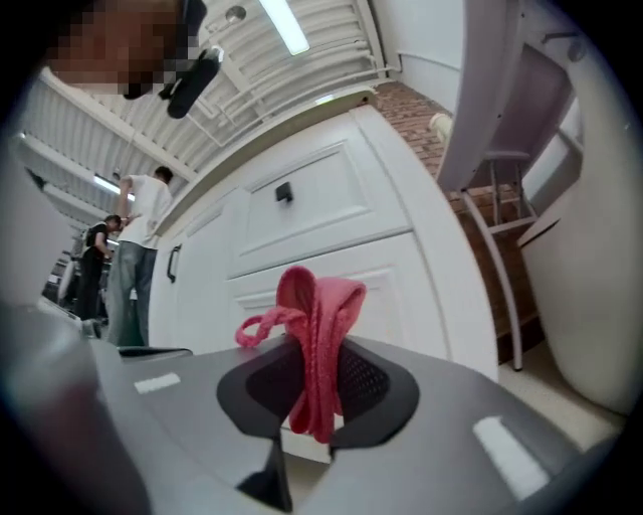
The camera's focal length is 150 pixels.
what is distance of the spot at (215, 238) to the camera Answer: 0.288 meters.
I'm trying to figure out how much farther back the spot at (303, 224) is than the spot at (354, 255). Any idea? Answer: 0.043 meters.
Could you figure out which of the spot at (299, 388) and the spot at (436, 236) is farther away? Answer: The spot at (436, 236).
